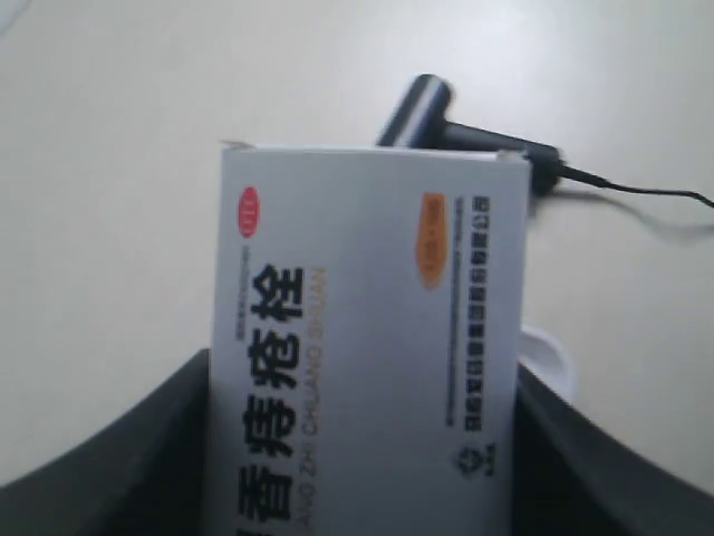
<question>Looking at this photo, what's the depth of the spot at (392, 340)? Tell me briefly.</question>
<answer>Around 90 mm.</answer>
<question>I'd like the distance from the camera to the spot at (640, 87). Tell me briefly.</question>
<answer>Estimated at 505 mm.</answer>
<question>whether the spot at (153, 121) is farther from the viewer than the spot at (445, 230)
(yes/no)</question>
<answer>Yes.</answer>
